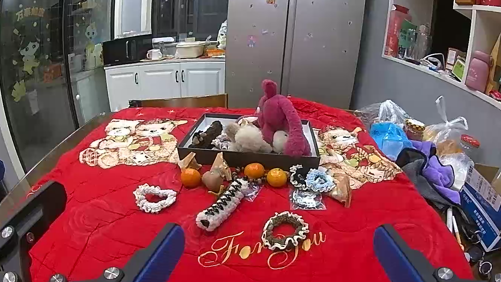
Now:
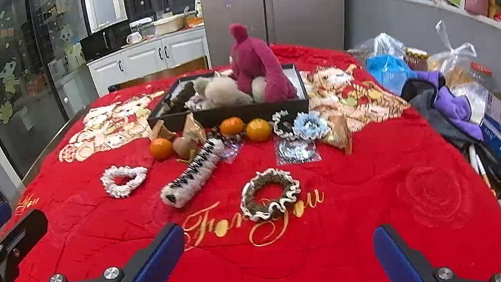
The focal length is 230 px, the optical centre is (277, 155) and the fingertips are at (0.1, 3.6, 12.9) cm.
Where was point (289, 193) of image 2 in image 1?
[301, 232]
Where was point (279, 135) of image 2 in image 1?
[294, 185]
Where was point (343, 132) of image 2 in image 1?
[345, 189]
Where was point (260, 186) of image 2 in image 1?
[277, 224]
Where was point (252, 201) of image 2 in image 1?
[271, 234]
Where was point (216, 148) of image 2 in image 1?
[243, 188]
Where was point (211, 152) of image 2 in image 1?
[238, 190]
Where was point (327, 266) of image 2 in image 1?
out of view
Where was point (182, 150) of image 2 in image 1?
[211, 184]
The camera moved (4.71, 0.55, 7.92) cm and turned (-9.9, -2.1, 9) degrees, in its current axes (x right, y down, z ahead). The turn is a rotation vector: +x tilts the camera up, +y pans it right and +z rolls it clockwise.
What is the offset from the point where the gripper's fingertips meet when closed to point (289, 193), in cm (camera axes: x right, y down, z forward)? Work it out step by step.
In image 1: (301, 232)
Lens distortion: small
Corrected for the turn = (301, 232) rotated by (9.9, 2.1, -9) degrees = (317, 185)
Disparity in x = 317 − 289 = 28 px
Pixels from centre = 317 − 277 = 40 px
Depth = (focal length × move right − pixels from centre × move ahead) / disparity = (230 × 4.71 − 40 × 7.92) / 28 = (1083.3 − 316.8) / 28 = 766.5 / 28 = 27.4 cm
Right of the camera = (x − centre x) × depth / focal length = (289 − 277) × 27.4 / 230 = 1.4 cm
Down from the camera = (y − centre y) × depth / focal length = (193 − 155) × 27.4 / 230 = 4.5 cm
From the fingertips = (right, down, depth) − fingertips = (1.4, 4.5, 27.4) − (0.1, 3.6, 12.9) = (1.3, 0.9, 14.5) cm
Is that point where the fingertips would close? no
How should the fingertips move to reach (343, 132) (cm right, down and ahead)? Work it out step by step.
In image 1: (345, 189)
Lens distortion: too large to triangulate
Depth ≈ 33.1 cm
Right of the camera ≈ 9.7 cm
Down from the camera ≈ -3.5 cm
From the fingertips = (right, down, depth) − fingertips = (9.7, -3.5, 33.1) − (0.1, 3.6, 12.9) = (9.6, -7.1, 20.2) cm
Is that point where the fingertips would close? no
